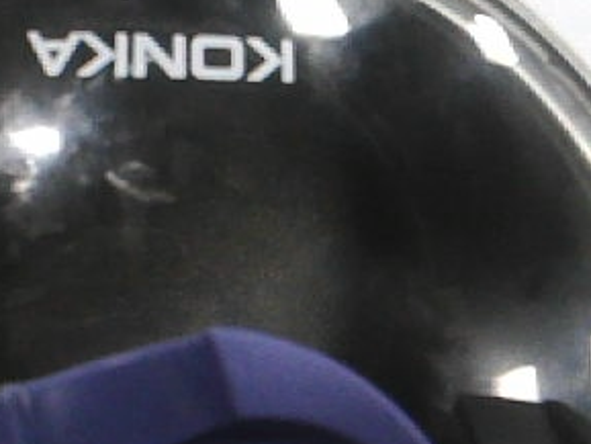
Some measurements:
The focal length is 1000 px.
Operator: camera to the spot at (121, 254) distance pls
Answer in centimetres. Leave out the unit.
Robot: 14.4
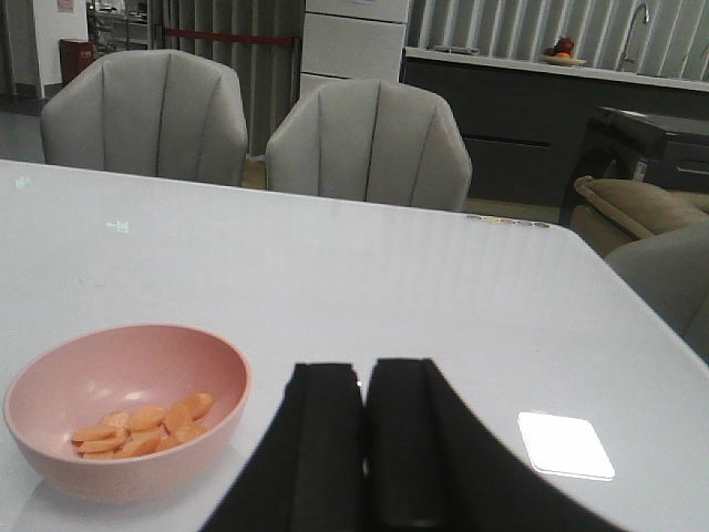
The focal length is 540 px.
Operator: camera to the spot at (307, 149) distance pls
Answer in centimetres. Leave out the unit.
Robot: 129.7
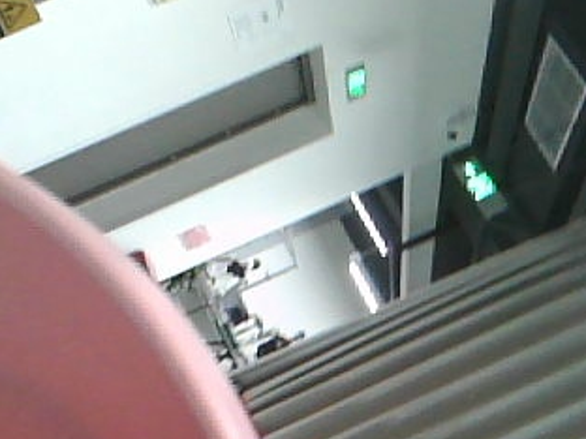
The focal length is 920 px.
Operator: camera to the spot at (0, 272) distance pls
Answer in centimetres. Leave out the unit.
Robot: 13.4
